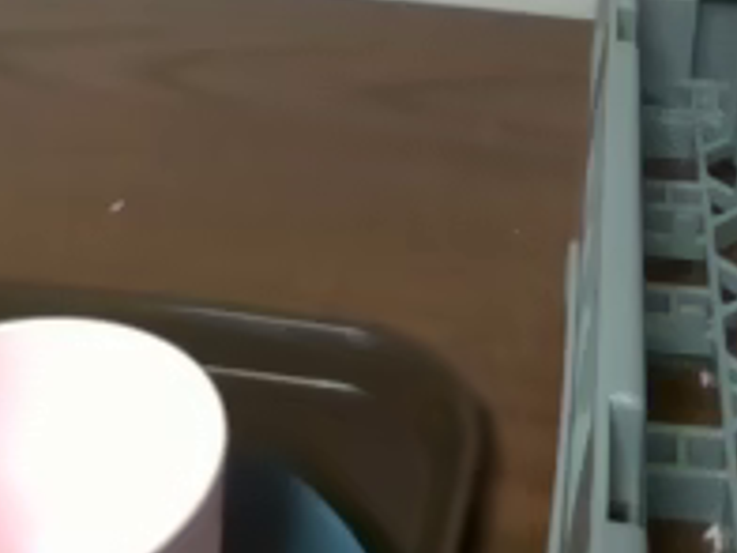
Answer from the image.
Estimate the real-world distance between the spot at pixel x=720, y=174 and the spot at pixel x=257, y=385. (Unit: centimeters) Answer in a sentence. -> distance from the spot at pixel x=720, y=174 to the spot at pixel x=257, y=385 is roughly 19.7 cm
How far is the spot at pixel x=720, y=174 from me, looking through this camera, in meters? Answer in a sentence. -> The spot at pixel x=720, y=174 appears at a camera distance of 0.452 m.
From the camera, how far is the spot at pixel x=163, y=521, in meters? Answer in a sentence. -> The spot at pixel x=163, y=521 is at a depth of 0.215 m.
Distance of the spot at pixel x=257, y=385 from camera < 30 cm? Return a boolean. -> False
